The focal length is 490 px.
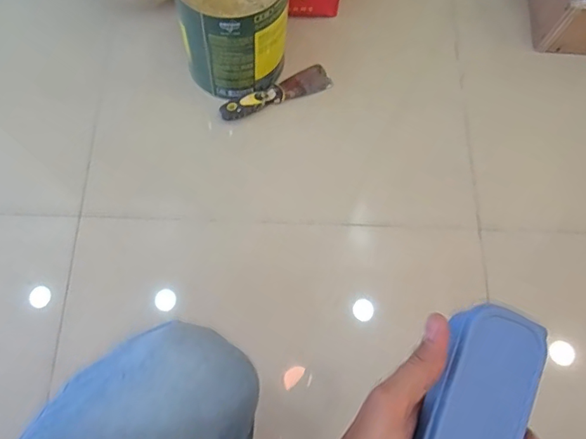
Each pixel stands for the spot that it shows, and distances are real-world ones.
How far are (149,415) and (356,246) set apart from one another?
0.446 m

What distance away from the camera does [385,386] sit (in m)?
0.295

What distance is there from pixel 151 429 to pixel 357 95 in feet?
2.028

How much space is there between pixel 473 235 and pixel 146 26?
0.605m

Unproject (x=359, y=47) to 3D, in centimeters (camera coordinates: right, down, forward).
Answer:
(11.2, -29.3, 83.4)

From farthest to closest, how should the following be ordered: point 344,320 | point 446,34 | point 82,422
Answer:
point 446,34 → point 344,320 → point 82,422

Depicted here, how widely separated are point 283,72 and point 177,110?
185 millimetres

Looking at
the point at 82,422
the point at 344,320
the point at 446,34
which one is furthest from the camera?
the point at 446,34

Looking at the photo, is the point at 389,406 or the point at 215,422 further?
the point at 215,422

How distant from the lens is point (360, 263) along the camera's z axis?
0.723 m

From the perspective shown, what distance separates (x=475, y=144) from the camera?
2.553 feet

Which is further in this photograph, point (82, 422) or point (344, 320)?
point (344, 320)

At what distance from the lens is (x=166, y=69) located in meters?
0.764

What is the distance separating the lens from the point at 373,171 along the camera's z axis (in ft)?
2.531

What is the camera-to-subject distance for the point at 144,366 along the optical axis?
0.360 meters

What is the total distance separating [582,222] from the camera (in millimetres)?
738

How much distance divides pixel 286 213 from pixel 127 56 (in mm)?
369

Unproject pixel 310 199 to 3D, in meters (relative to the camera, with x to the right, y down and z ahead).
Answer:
(0.026, -0.032, 0.753)

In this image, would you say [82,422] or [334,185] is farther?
[334,185]

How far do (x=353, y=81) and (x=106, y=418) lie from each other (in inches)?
25.28

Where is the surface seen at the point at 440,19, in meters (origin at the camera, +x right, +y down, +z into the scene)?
(0.255, -0.349, 0.859)

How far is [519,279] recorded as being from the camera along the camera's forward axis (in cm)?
74.5

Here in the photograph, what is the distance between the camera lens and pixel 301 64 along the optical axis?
807 millimetres
